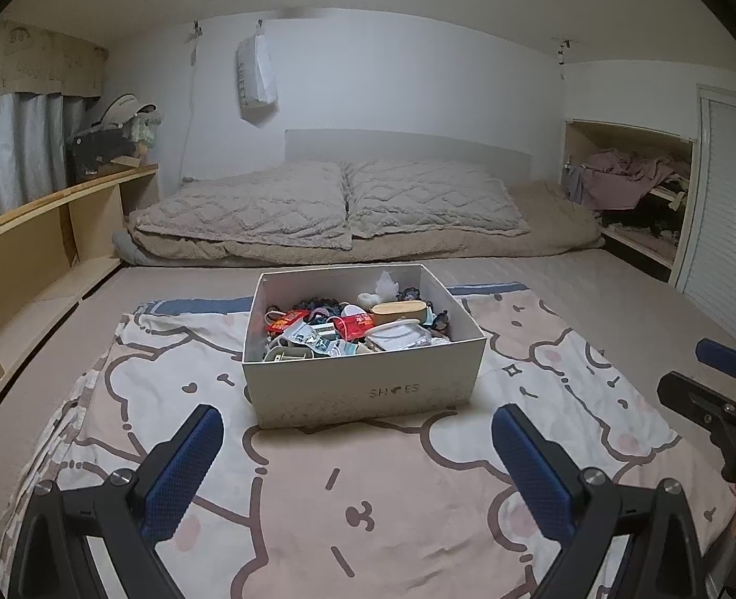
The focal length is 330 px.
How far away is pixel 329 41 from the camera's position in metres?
0.999

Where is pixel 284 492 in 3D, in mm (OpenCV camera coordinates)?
(-89, 207, 298)

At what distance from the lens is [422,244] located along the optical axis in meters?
1.027

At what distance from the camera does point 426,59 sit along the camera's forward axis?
1098mm

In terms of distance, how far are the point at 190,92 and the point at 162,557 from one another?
4.733 feet

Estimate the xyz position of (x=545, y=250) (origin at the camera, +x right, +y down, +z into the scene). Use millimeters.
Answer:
(687, -197, 1113)

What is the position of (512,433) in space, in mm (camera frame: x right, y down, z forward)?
(47, 42, 90)

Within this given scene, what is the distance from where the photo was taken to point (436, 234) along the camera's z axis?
3.422 feet

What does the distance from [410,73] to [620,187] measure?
3.407ft

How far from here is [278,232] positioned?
93.5 centimetres

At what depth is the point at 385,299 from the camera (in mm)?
589

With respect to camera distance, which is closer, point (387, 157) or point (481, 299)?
point (481, 299)

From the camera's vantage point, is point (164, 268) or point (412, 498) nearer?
point (412, 498)

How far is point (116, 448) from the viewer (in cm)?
29.0

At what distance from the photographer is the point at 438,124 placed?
124.6 cm

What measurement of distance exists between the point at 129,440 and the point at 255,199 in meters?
0.827

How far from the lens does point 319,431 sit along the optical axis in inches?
15.44

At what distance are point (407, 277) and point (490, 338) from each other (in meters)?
0.199

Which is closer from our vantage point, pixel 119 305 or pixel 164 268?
pixel 119 305

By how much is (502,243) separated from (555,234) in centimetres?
29.6

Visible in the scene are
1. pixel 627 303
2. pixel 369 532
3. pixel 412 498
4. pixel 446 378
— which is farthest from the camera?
pixel 627 303

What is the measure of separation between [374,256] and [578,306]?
61.7 centimetres

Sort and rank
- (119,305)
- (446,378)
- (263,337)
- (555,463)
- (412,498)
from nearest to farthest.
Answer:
(555,463) < (412,498) < (446,378) < (263,337) < (119,305)
